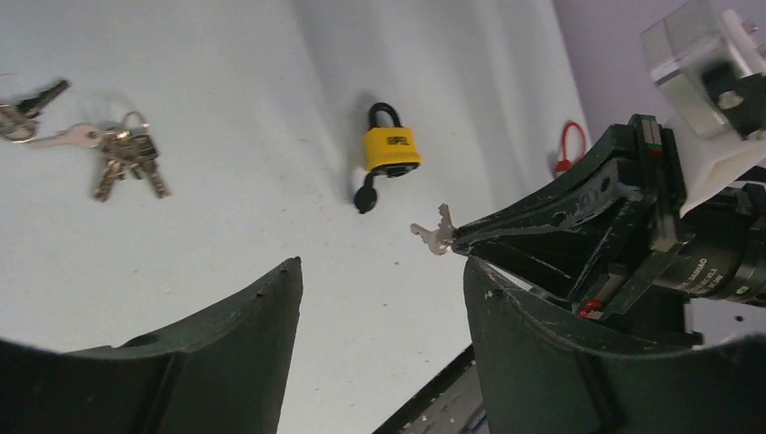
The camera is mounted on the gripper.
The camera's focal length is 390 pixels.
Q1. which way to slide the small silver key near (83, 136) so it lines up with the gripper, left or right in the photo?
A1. Right

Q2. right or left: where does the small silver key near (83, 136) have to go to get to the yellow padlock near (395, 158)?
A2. Right

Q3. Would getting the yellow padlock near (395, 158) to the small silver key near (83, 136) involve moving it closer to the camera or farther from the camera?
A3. Closer

